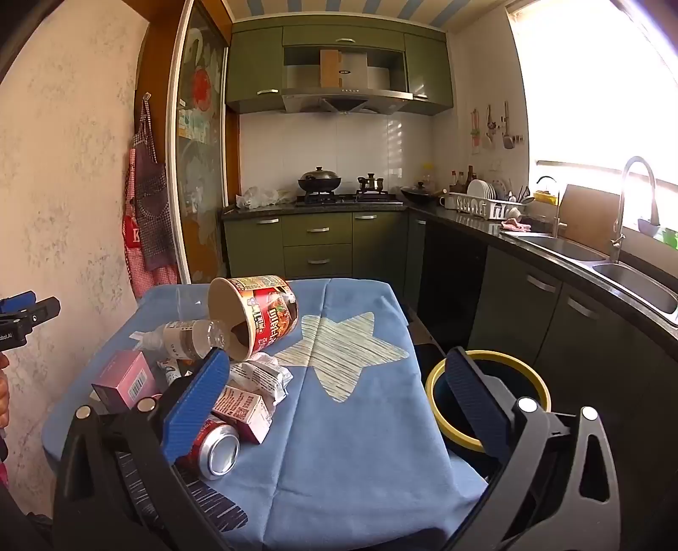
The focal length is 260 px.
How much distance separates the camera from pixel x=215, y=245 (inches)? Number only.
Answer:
59.7
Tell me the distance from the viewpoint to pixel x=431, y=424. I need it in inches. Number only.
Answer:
10.3
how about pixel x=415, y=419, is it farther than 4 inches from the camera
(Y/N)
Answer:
Y.
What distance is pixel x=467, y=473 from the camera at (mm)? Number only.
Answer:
212
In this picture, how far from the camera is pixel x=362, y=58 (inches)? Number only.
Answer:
57.7
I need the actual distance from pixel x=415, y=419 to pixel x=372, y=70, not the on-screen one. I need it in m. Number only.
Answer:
2.479
